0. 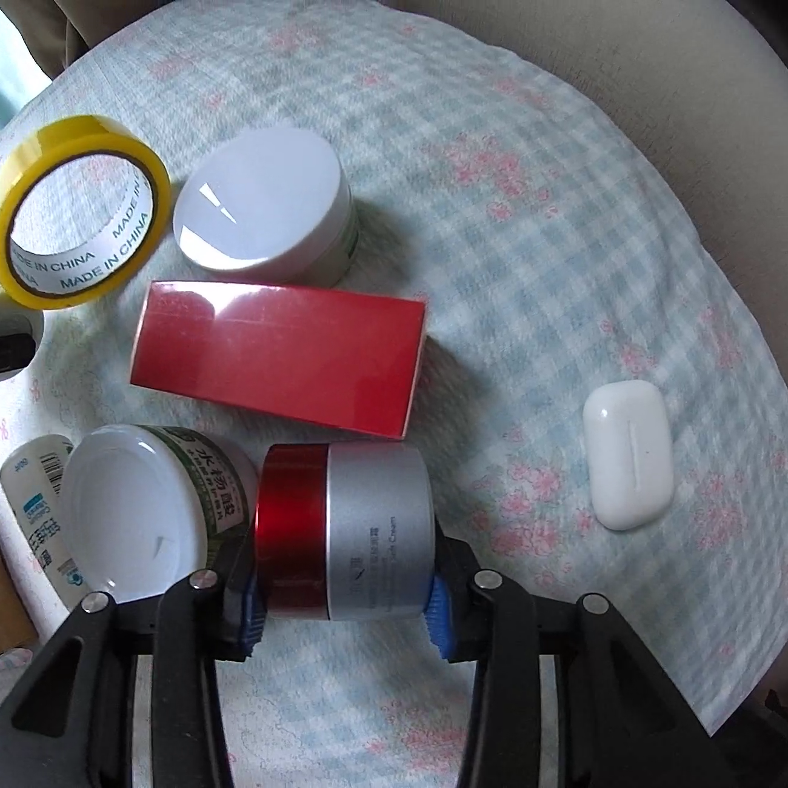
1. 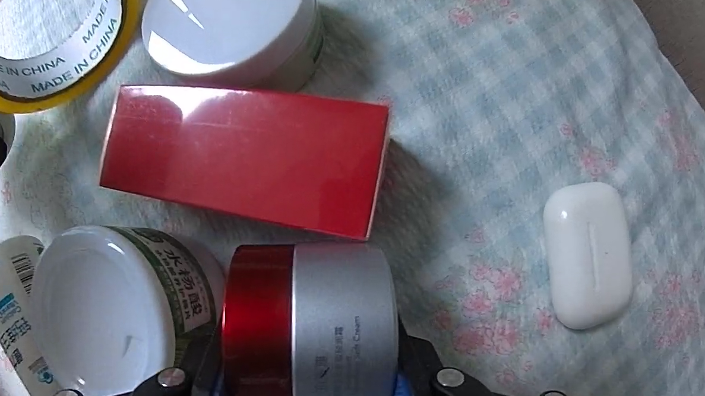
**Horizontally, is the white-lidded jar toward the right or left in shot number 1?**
left

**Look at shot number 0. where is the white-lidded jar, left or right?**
left

